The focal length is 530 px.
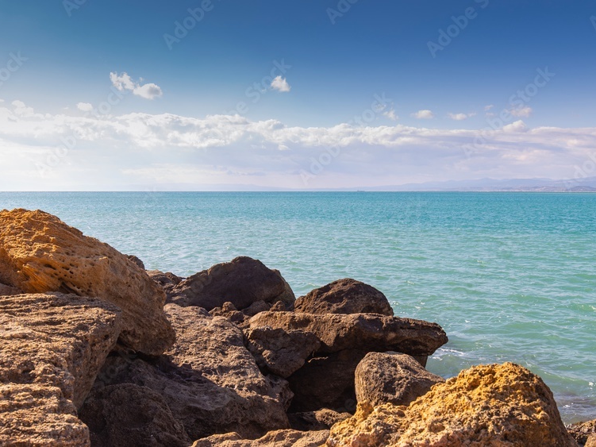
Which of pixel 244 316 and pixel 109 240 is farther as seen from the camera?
pixel 109 240

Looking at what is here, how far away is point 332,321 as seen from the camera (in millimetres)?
7265

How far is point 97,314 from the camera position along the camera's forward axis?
15.3ft

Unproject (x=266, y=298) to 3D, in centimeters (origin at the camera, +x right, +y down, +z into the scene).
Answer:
(-69, 163, 1145)

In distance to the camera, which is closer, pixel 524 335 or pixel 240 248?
pixel 524 335

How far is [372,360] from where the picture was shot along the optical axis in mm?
5464

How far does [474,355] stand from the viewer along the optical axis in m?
9.95

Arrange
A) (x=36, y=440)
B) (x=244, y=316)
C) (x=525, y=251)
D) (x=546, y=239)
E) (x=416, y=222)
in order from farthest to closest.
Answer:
(x=416, y=222), (x=546, y=239), (x=525, y=251), (x=244, y=316), (x=36, y=440)

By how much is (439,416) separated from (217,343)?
4.02 metres

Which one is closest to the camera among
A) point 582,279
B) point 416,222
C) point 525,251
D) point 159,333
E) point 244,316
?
point 159,333

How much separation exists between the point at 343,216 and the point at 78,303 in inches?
1999

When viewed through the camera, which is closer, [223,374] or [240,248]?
[223,374]

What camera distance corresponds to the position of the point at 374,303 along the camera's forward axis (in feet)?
29.8

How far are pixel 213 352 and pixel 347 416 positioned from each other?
1.74 metres

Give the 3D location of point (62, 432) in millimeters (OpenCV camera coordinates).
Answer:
(-1320, 1169, 2946)

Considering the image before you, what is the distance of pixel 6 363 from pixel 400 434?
2589 millimetres

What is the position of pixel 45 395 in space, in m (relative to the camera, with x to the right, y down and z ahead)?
(-1.57, 1.07, 3.28)

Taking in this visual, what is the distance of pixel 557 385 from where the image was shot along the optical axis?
854 centimetres

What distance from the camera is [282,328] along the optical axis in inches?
289

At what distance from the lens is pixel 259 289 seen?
11.3 meters

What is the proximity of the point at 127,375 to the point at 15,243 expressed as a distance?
1898mm

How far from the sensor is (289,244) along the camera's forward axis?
27.5 meters

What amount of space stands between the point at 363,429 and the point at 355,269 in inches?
640
